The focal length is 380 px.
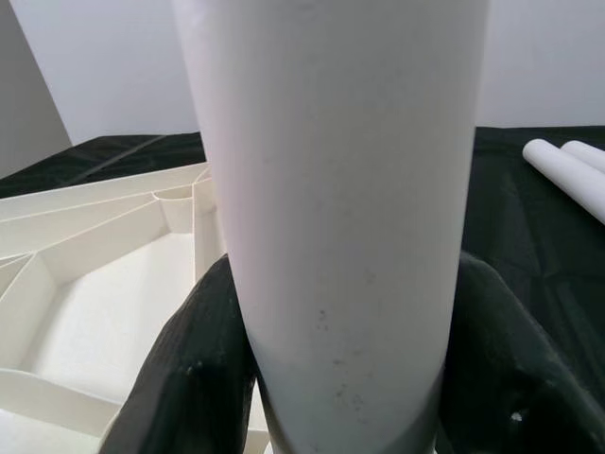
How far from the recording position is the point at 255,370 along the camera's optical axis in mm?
66

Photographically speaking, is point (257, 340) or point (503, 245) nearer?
point (257, 340)

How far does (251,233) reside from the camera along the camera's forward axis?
0.054m

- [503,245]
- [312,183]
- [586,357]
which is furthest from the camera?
[503,245]

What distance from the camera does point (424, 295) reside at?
0.055 metres

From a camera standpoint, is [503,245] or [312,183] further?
[503,245]

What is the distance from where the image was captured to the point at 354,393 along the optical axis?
5.7cm

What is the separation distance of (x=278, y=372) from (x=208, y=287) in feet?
0.066

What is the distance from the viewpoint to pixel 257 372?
0.216ft

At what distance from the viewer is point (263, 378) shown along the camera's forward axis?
0.212 feet

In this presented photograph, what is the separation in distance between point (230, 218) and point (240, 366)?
24 millimetres

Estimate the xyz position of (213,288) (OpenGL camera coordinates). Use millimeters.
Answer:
(-16, -12, -69)

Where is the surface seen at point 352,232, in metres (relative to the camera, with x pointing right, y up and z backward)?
(0.007, -0.001, -0.050)

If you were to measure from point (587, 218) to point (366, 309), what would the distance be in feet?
1.229

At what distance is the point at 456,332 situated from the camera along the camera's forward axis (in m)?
0.063

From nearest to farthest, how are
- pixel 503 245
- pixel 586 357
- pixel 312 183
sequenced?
pixel 312 183 → pixel 586 357 → pixel 503 245

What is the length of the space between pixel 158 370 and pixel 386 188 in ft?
0.139

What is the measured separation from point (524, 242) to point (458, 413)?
0.296m

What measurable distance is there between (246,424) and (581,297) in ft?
0.889

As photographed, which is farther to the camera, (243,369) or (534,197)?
(534,197)

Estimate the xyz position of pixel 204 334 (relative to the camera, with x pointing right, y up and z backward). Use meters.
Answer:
(-0.015, -0.017, -0.060)

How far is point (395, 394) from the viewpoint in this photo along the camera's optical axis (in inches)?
2.28

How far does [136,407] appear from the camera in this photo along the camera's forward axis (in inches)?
2.16
